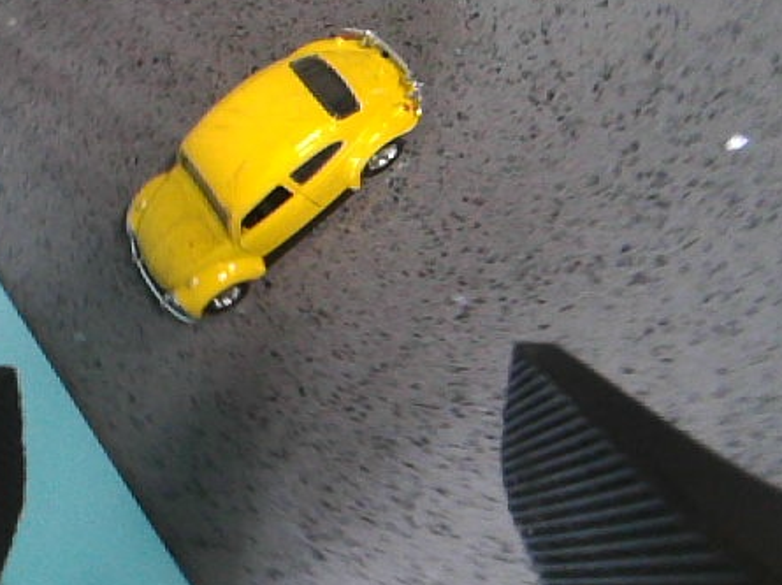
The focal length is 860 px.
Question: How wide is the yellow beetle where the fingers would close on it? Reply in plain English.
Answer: In reality, the yellow beetle is 0.05 m wide.

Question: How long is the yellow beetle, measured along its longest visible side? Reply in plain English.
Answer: Based on the photo, the length of the yellow beetle is estimated at 0.11 m.

